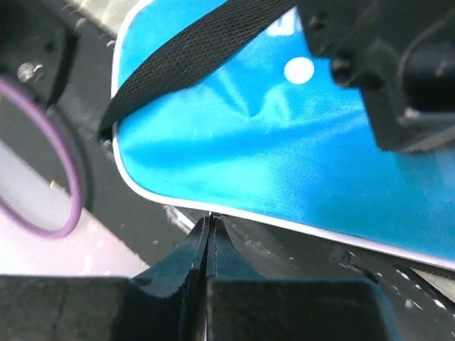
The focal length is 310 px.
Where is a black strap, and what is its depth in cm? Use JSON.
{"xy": [198, 50], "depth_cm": 14.1}
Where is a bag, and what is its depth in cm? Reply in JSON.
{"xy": [249, 133], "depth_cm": 14.5}
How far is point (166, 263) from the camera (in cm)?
8.8
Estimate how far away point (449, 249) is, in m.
0.13
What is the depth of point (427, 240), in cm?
12.8
